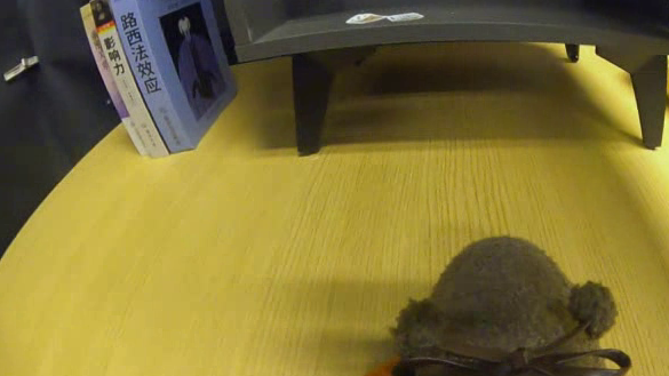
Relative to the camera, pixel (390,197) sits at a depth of 30 centimetres.
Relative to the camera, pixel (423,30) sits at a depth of 24 centimetres.
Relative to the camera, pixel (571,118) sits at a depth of 34 centimetres.
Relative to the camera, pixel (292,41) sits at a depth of 27 centimetres.
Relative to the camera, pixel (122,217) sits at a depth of 37 centimetres.
